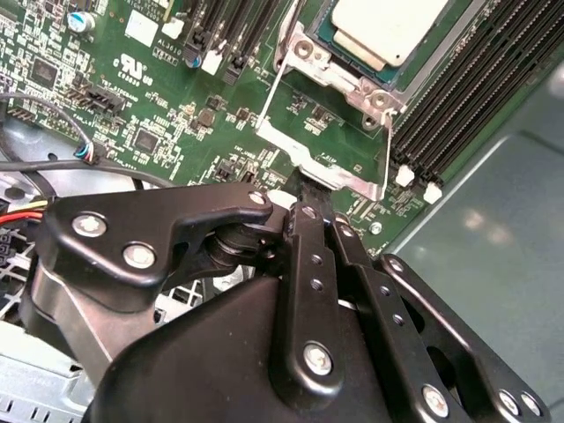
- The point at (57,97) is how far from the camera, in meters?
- 0.182 m.
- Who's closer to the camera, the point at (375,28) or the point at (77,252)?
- The point at (77,252).
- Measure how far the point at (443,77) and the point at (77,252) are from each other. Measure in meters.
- 0.182 m.
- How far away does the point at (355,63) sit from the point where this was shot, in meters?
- 0.170 m.
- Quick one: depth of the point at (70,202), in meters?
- 0.074 m.
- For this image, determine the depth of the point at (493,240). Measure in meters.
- 0.164 m.
